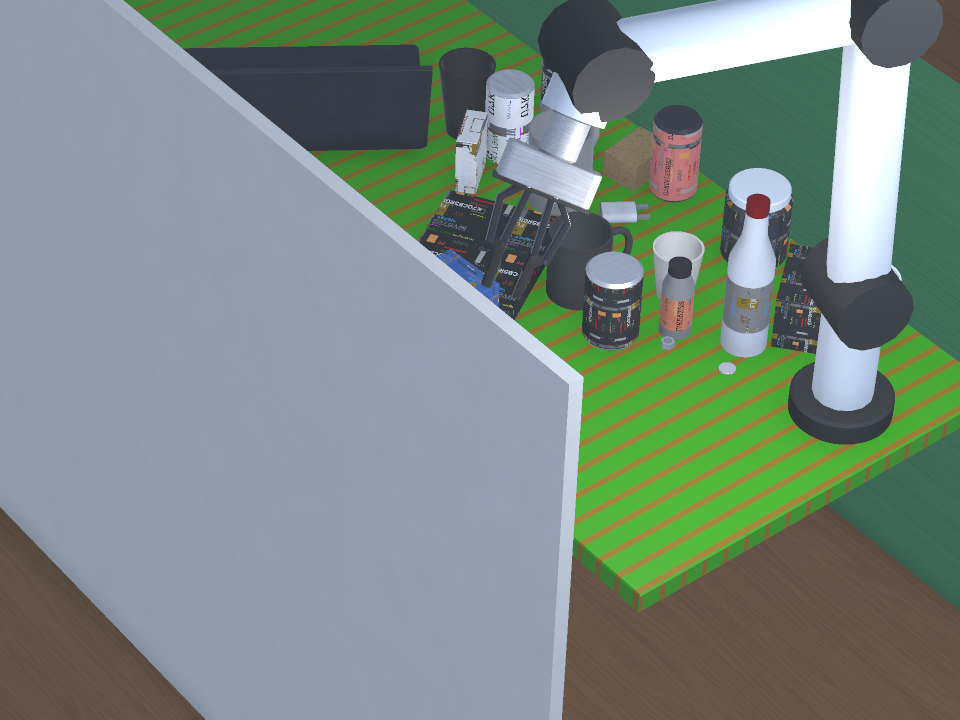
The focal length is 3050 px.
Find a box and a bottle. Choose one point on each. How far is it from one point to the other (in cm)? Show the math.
Box: at (471, 151), depth: about 411.8 cm
Bottle: at (749, 284), depth: about 384.3 cm
Gap in the image plane: about 39.7 cm
Depth gap = 411.8 - 384.3 = 27.5 cm
Distance = sqrt(gap in the image plane^2 + depth gap^2) = sqrt(39.7^2 + 27.5^2) = 48.3 cm
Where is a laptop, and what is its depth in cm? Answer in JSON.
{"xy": [332, 93], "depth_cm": 408.1}
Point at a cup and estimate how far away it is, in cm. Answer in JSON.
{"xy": [464, 84], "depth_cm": 418.0}
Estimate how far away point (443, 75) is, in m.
4.19
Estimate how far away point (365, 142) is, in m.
4.22
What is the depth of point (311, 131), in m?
4.18
